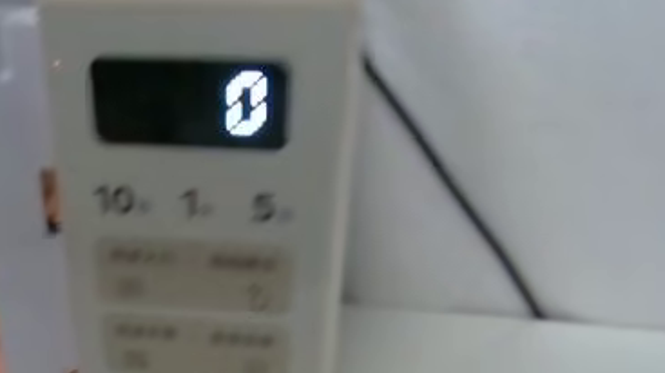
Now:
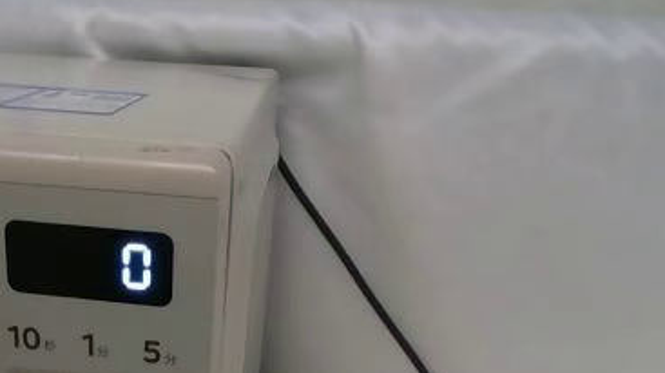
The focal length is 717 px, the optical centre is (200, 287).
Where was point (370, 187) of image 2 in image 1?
[450, 58]
